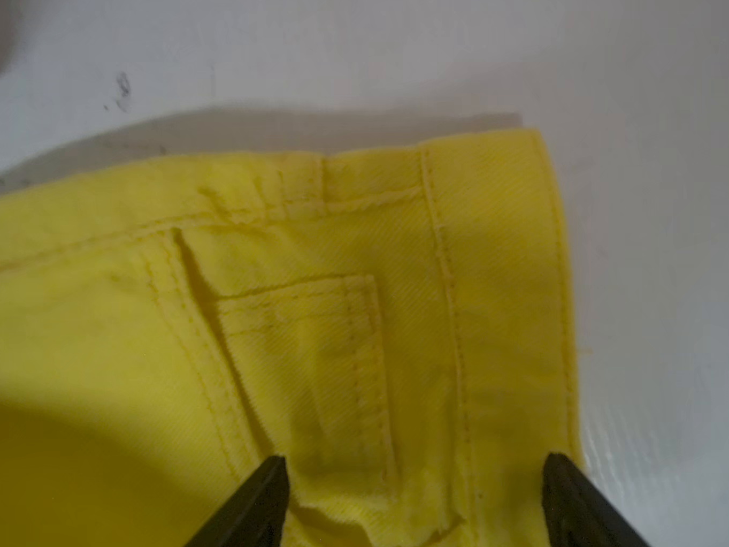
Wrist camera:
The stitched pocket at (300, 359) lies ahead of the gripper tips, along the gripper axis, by 15 mm.
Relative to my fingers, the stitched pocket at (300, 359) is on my left.
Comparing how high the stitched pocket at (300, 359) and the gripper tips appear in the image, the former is higher.
